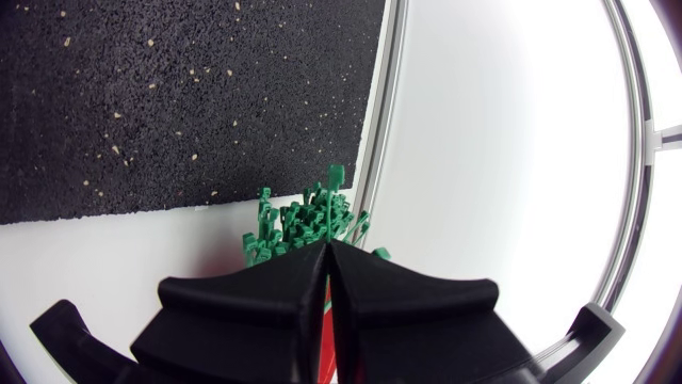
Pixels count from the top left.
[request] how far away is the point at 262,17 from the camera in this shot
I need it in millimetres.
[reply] 176 millimetres
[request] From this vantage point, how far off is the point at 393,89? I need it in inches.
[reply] 20.0 inches
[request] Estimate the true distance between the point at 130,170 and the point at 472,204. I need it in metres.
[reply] 0.575 metres
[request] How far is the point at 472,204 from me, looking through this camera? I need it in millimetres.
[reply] 475 millimetres
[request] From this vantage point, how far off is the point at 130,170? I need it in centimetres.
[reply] 11.5 centimetres
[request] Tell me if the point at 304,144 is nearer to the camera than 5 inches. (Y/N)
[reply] N
